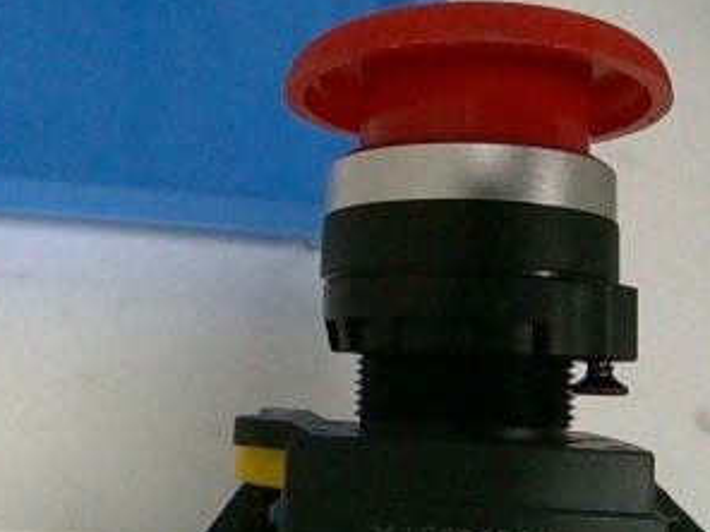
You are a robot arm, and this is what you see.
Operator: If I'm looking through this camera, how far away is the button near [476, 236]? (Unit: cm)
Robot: 7.6
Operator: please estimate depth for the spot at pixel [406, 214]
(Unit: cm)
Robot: 7.8
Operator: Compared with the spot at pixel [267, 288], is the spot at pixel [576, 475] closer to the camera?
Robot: yes
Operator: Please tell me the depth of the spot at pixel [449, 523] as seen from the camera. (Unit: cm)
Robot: 7.1
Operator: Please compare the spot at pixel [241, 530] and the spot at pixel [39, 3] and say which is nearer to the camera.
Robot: spot at pixel [241, 530]
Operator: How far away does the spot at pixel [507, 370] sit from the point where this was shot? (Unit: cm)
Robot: 7.7
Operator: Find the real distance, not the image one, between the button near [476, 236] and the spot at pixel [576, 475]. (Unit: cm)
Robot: 2.0
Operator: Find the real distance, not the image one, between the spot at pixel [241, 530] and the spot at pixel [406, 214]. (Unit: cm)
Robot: 3.0
